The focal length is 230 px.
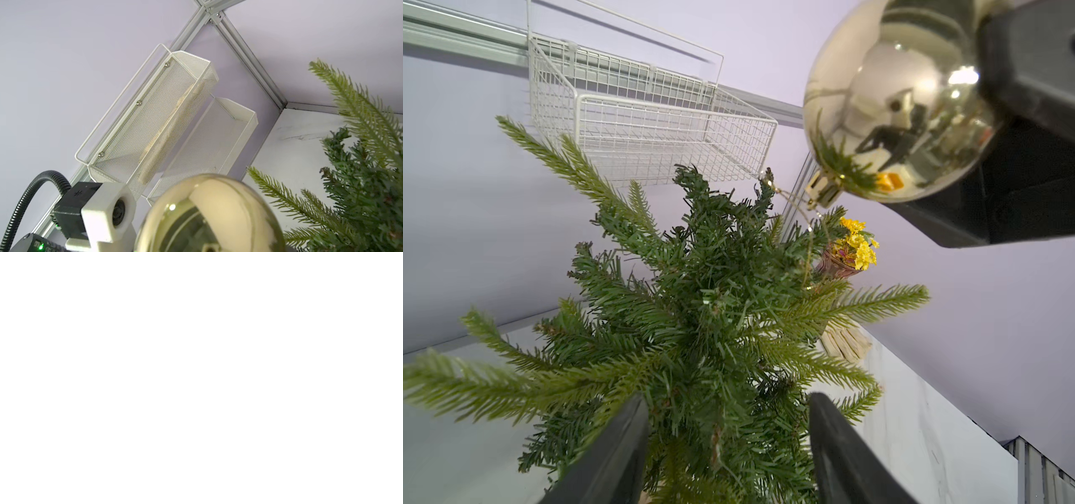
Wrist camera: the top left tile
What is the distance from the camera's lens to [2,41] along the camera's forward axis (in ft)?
1.48

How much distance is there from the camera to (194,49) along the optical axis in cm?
63.1

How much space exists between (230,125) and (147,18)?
0.34 meters

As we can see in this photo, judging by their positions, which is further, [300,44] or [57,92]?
[300,44]

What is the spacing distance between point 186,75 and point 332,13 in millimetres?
337

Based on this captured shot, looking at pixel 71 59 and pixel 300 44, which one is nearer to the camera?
pixel 71 59

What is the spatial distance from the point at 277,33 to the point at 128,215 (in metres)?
0.54

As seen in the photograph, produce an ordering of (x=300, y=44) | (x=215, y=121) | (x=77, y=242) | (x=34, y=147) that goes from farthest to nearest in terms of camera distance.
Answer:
(x=215, y=121), (x=300, y=44), (x=34, y=147), (x=77, y=242)

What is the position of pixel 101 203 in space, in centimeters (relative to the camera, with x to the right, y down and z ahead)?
(-7.0, 5.1, 16.2)

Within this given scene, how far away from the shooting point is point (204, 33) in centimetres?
63.9

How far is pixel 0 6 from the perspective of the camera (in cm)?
44.3

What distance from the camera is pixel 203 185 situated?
0.258 feet

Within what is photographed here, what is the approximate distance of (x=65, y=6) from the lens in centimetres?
48.9

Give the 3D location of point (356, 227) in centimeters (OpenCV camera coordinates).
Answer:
(10.4, 6.4, 14.9)

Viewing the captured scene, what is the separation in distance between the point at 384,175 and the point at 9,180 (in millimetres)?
614

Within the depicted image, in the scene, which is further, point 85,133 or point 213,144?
point 213,144

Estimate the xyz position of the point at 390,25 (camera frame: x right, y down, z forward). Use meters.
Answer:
(0.318, -0.158, 0.379)

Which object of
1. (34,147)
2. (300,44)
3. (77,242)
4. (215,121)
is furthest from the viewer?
(215,121)

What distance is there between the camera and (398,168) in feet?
0.46

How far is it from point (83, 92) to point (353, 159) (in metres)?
0.52

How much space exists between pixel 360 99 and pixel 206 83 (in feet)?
1.12

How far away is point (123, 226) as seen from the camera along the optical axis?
0.570ft

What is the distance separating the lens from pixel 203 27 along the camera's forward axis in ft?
2.08
